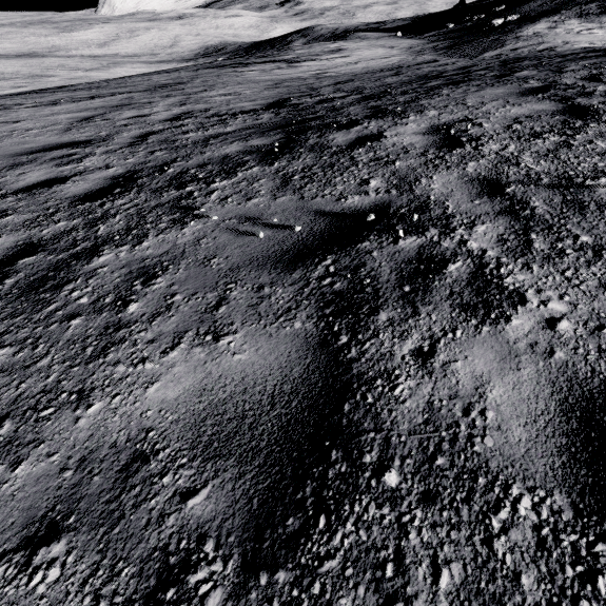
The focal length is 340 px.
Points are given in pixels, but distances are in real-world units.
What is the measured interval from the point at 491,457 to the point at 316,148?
4093 mm

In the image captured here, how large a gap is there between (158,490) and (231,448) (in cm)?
30

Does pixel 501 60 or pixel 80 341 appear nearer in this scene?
pixel 80 341

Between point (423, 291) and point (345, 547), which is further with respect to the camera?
point (423, 291)

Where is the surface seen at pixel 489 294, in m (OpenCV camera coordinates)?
(1.07, -0.05, 1.89)

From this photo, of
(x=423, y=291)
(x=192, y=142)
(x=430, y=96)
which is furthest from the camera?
(x=430, y=96)

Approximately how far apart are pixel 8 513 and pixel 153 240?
6.87 feet

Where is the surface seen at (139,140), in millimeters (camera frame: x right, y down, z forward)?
(-2766, -2756, 5888)

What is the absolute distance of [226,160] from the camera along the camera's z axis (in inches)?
175

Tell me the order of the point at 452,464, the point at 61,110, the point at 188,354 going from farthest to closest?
the point at 61,110
the point at 188,354
the point at 452,464

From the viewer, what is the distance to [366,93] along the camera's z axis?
26.6 ft

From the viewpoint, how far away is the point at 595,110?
452 cm

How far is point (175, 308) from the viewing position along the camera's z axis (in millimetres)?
2144

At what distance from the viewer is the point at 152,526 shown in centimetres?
120

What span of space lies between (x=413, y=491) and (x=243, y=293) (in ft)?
4.77

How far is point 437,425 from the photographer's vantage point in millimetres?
1343

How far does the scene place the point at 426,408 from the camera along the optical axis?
1406 millimetres

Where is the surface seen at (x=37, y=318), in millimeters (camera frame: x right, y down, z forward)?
(-1725, 105, 2263)

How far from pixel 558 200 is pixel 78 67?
251ft

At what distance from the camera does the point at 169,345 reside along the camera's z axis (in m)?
1.89

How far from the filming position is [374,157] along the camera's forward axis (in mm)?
3815

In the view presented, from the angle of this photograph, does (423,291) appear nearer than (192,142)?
Yes

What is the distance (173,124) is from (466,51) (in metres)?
15.7
